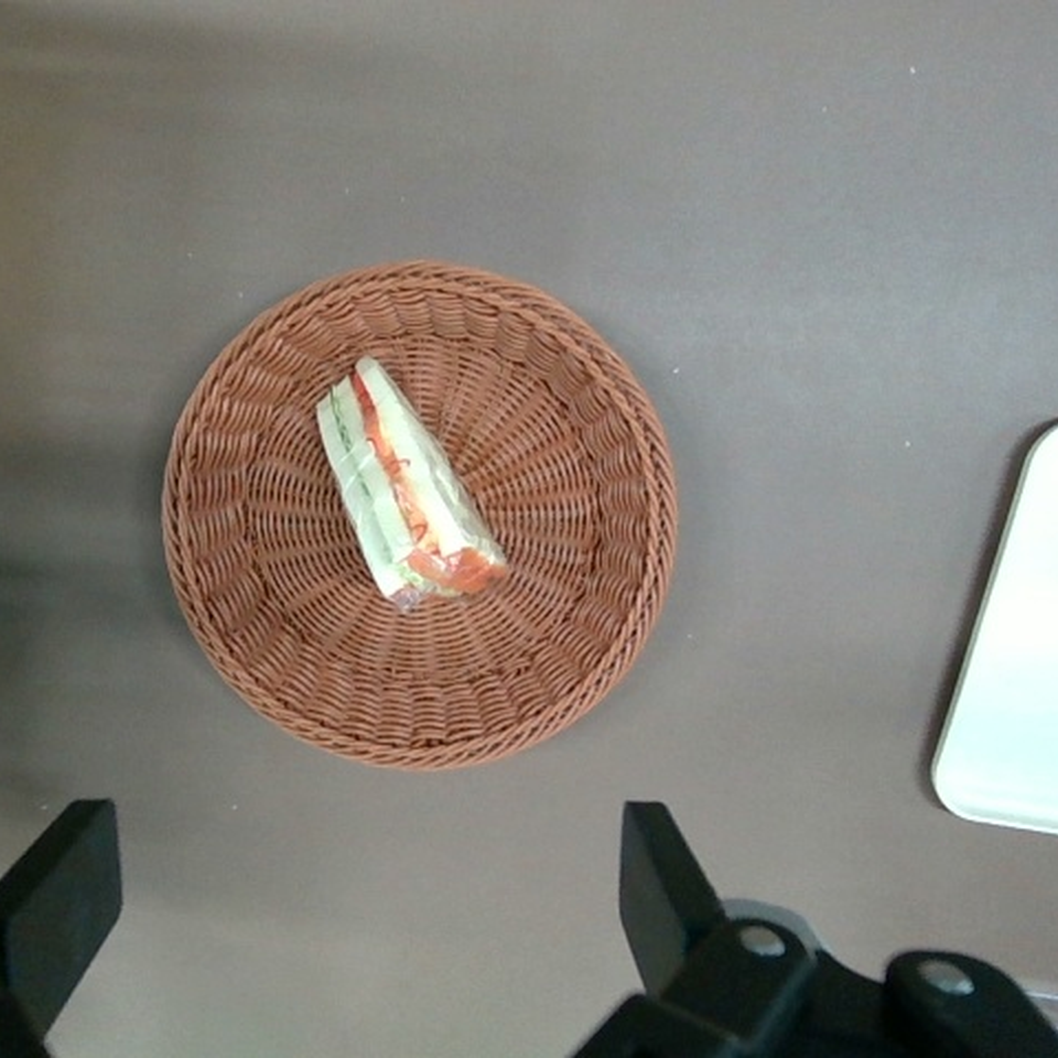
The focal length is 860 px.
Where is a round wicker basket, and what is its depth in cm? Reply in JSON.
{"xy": [567, 386], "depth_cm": 49.5}
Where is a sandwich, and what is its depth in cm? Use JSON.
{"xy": [408, 492], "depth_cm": 43.3}
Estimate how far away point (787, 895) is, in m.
0.584
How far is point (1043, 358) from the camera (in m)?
0.503
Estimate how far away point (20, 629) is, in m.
0.570
